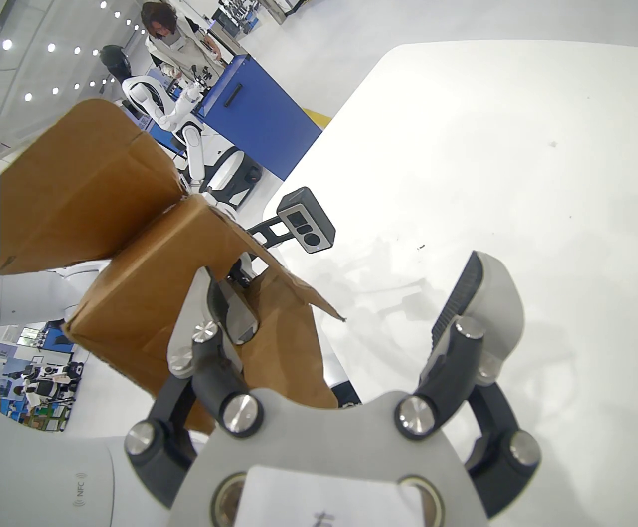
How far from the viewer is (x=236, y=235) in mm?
113

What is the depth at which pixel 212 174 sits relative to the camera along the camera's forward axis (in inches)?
105.03

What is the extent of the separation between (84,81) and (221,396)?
7738 mm

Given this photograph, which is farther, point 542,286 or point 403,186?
point 403,186

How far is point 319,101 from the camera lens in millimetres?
2425

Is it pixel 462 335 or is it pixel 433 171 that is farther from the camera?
pixel 433 171

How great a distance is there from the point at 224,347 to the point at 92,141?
8.7 centimetres

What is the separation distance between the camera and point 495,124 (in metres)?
0.35

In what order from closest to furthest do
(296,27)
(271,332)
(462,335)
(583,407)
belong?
(462,335), (271,332), (583,407), (296,27)

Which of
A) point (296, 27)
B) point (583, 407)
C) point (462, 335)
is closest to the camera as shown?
point (462, 335)

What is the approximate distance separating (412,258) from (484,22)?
1.98 m

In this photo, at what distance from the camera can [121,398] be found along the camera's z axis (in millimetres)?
2723

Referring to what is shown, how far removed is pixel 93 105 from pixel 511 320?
155 millimetres

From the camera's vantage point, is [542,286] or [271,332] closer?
[271,332]

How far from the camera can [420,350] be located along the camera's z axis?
298mm

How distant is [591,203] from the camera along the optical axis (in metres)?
0.25

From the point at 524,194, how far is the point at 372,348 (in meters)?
0.28

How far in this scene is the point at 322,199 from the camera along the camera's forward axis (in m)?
0.55

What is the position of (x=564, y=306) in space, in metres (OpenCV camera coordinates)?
(0.234, 0.054, 0.231)

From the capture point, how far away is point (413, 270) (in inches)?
13.57

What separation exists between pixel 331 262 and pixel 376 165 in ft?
0.70

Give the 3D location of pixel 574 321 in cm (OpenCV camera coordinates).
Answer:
(23.6, 6.7, 22.1)

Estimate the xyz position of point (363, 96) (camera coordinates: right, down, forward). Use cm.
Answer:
(9.0, -40.7, 61.6)
